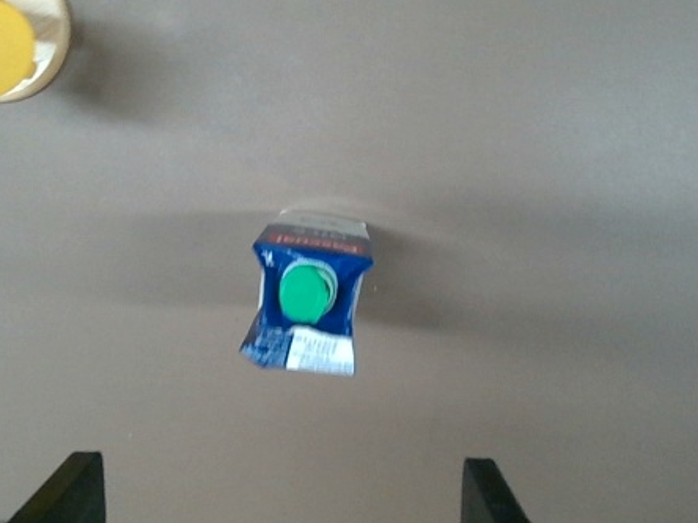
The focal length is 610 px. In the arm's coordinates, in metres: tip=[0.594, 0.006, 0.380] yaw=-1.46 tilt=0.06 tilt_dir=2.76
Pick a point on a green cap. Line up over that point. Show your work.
Green cap: at (308, 286)
Spot straight below the gripper: (314, 322)
Gap right in the image ≈ -0.003 m
Gap up in the image ≈ 0.022 m
Image right, in the arm's axes = (cos(yaw), sin(yaw)) = (cos(-1.46), sin(-1.46)) = (0.111, -0.994)
Image up, in the arm's axes = (-sin(yaw), cos(yaw)) = (0.994, 0.111)
Move = gap right · image right + gap up · image up = -0.003 · (0.111, -0.994) + 0.022 · (0.994, 0.111) = (0.022, 0.005) m
Goal = tip + move = (0.594, 0.006) + (0.022, 0.005) = (0.616, 0.011) m
Distance to move = √(0.022² + 0.005²) = 0.023 m
Lined up before the move (within 0.02 m)? 0.023 ≥ 0.02, so no
